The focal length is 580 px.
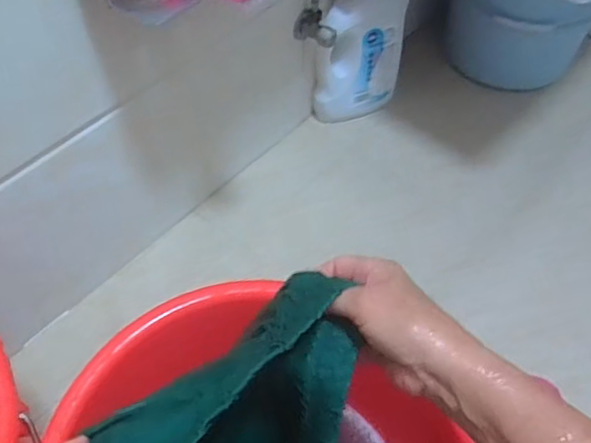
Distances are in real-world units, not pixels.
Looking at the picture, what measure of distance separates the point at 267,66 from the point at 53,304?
0.51 meters

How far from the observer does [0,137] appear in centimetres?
62.8

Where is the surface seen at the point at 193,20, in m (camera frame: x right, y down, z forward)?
(-0.128, -0.246, 0.740)

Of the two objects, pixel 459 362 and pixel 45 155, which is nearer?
pixel 459 362

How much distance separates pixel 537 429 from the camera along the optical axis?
1.006 ft

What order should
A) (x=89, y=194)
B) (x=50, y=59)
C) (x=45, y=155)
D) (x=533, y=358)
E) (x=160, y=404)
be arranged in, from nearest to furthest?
(x=160, y=404) < (x=50, y=59) < (x=45, y=155) < (x=89, y=194) < (x=533, y=358)

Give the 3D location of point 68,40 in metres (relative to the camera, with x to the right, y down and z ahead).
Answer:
(-0.246, -0.193, 0.636)

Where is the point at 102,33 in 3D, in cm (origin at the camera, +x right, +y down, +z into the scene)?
(-21.7, -20.9, 66.5)

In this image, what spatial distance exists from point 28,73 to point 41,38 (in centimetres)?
3.7

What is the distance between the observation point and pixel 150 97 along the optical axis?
2.571 ft

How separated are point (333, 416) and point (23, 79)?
476mm

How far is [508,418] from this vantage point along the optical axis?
31.4cm

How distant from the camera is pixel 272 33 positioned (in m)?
0.93

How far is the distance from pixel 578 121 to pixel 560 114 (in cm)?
3.8

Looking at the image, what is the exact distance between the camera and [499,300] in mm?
977

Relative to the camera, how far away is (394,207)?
1.05m

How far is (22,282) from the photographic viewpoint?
2.628 feet

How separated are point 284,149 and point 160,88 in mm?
339

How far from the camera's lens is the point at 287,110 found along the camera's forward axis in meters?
1.08

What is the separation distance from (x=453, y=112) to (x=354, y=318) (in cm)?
110.5

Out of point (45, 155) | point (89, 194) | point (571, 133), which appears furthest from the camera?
point (571, 133)

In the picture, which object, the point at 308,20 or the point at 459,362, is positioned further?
the point at 308,20

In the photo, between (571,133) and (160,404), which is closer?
(160,404)
